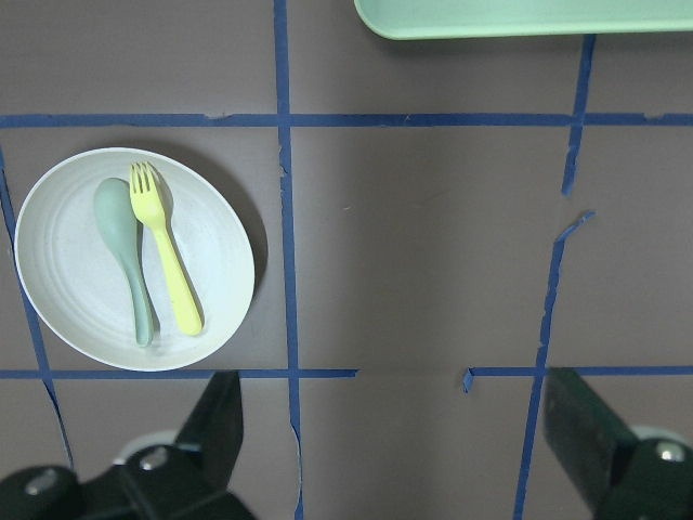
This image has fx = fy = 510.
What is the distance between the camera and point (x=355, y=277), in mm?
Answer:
about 457 mm
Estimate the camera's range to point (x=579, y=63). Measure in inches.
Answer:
about 15.7 in
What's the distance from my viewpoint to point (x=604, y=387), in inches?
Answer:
about 19.6 in
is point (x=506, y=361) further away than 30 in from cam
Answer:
no
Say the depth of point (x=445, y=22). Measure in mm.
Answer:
about 389 mm
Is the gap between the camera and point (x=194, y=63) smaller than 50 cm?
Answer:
yes
